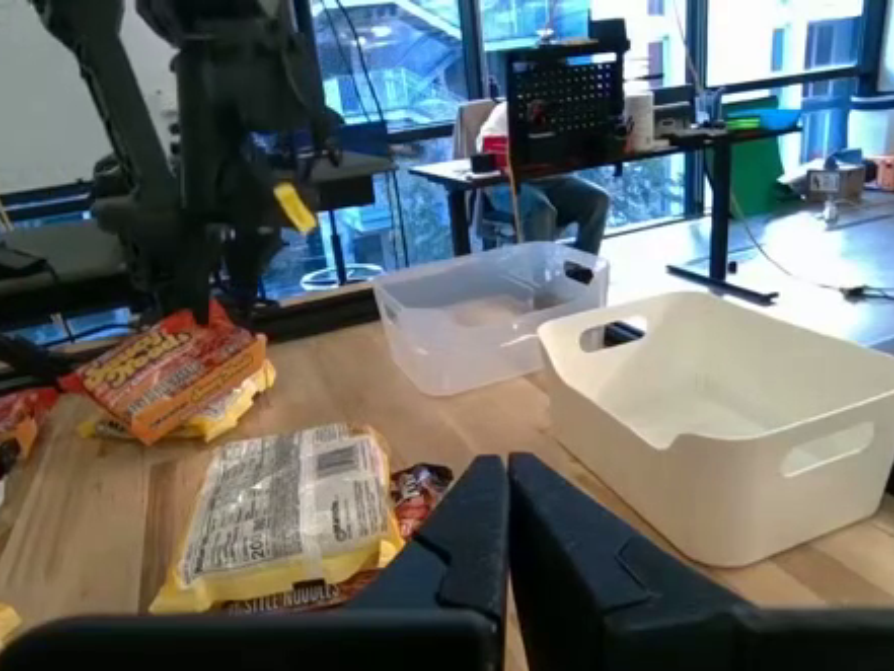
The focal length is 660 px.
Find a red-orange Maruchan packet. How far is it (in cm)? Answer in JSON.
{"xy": [177, 365], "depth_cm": 53.1}
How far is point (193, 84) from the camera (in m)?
0.48
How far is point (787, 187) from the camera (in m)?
4.63
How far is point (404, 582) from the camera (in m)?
0.06
